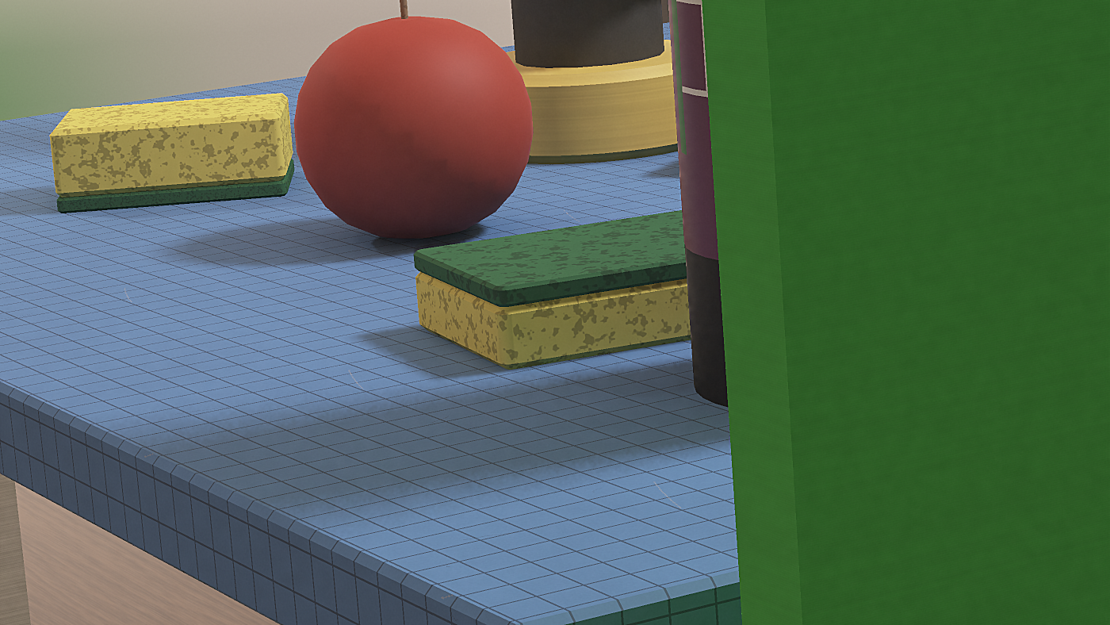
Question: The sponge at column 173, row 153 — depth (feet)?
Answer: 4.1

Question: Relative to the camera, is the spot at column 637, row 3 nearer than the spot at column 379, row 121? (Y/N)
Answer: N.

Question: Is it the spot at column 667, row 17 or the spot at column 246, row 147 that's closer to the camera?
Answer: spot at column 246, row 147

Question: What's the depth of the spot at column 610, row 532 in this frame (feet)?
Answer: 2.5

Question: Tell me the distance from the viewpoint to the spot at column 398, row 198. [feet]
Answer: 3.6

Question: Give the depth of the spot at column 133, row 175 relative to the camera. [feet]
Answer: 4.1

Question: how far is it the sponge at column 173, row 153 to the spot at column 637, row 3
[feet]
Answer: 0.6

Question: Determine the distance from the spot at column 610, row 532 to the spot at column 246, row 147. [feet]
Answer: 1.7

